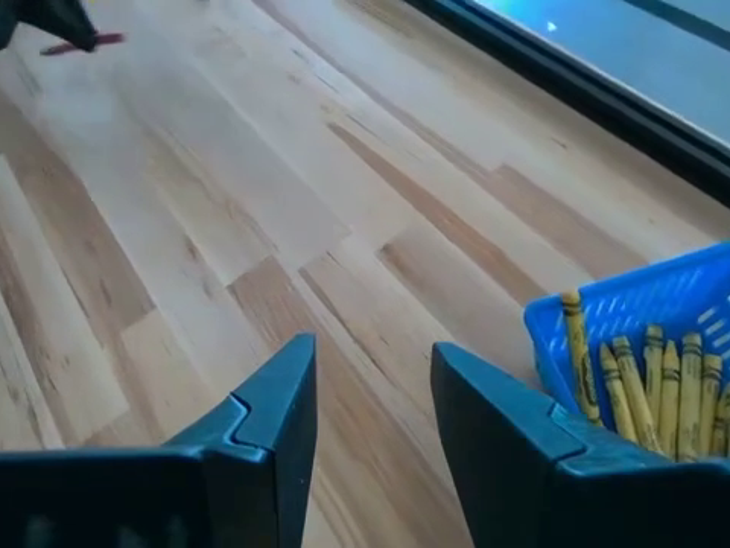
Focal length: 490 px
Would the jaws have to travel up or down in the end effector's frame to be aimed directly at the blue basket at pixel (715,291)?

Move the gripper down.

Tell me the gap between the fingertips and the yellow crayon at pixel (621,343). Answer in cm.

Close to 20.6 centimeters.

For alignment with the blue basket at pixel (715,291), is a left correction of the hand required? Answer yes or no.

no

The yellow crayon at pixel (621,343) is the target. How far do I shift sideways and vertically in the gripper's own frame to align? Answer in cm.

Move 13.8 centimeters right and 7.0 centimeters down.

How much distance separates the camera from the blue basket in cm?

Its depth is about 24.6 centimeters.

